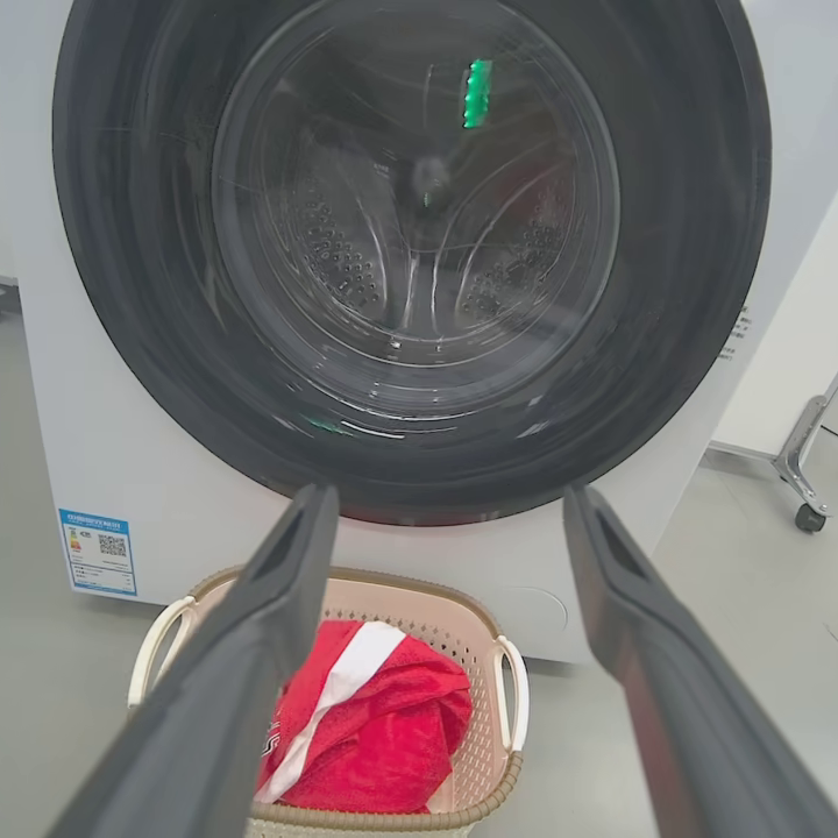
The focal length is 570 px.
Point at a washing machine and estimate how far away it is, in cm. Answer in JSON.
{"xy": [390, 213], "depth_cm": 44.6}
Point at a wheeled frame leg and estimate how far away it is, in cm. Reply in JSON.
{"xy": [814, 513], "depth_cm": 106.8}
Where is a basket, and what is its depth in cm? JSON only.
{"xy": [420, 606], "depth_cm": 54.4}
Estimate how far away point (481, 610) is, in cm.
52.0
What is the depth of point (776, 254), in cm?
42.4
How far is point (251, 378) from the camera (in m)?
0.451
